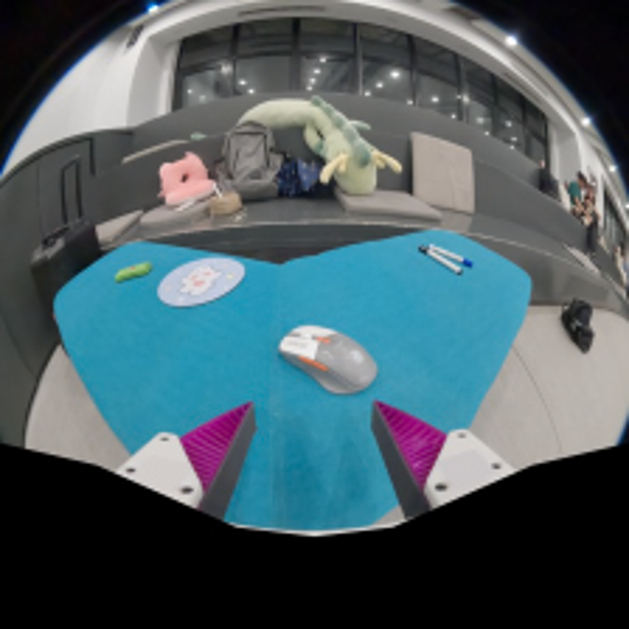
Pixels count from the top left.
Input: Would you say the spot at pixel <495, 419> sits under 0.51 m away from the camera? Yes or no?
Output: Yes.
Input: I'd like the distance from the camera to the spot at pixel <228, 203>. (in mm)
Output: 921 mm.
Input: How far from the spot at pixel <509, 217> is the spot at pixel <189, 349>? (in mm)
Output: 2122 mm.
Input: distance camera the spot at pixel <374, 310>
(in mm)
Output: 410 mm.
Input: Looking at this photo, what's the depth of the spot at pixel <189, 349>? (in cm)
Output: 32.5 cm.
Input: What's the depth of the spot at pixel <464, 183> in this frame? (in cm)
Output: 117.5 cm.
